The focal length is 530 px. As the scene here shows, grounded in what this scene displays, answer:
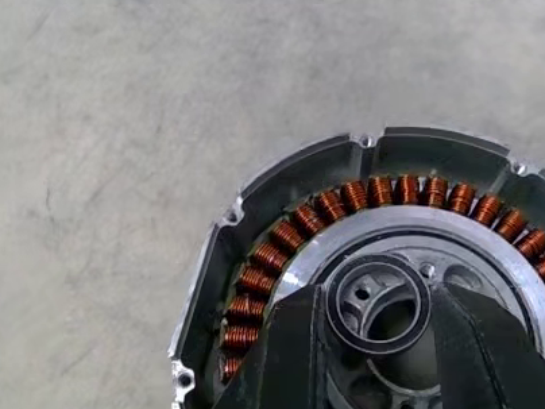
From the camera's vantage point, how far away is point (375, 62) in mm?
162

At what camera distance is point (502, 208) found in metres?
0.117

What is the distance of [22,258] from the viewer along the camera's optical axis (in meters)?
0.134

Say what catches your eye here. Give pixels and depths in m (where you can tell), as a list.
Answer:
- copper-wound round metal housing [417, 367]: 0.105 m
- small ring [377, 307]

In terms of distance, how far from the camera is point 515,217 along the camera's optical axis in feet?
0.369

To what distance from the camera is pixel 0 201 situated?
0.142m

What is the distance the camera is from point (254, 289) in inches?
4.29

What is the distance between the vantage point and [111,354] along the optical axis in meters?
0.122

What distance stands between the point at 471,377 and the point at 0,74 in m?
0.153

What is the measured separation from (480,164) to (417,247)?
2.4 centimetres

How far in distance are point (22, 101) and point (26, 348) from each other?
0.235 ft

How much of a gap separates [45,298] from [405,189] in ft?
0.286

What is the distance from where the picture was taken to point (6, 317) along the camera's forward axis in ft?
0.415

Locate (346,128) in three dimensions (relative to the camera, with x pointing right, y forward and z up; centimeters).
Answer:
(2.1, 15.1, 2.1)

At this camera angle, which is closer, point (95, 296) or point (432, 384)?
point (432, 384)

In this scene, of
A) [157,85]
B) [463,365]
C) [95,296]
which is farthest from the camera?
[157,85]

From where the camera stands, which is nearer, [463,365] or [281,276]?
[463,365]

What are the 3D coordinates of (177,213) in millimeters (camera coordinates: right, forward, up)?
(-24, 139, -3)
